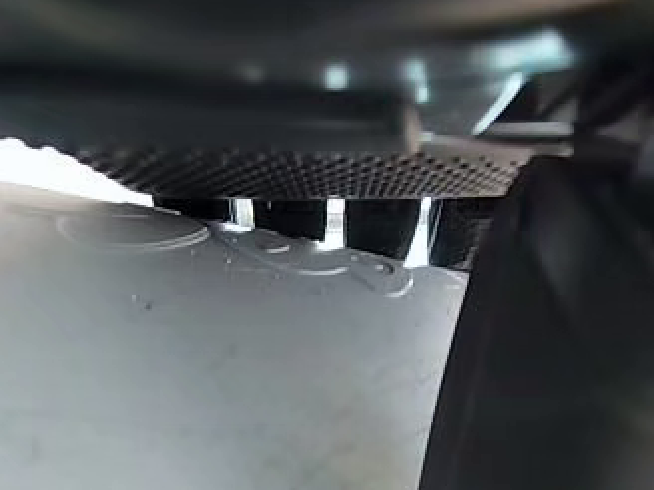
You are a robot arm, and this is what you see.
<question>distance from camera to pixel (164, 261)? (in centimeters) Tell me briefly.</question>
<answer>From the lens, pixel (164, 261) is about 8.6 cm away.</answer>
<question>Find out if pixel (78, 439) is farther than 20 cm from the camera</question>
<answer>No</answer>
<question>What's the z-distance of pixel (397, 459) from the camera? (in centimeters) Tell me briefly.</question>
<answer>From the viewpoint of this photo, pixel (397, 459) is 8.4 cm away.</answer>
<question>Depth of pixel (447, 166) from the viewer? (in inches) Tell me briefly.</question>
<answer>The distance between the lens and pixel (447, 166) is 2.8 in.</answer>
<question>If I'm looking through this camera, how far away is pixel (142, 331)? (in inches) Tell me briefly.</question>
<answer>Relative to the camera, pixel (142, 331) sits at a depth of 3.2 in.</answer>
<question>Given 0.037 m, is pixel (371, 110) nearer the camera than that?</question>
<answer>No</answer>
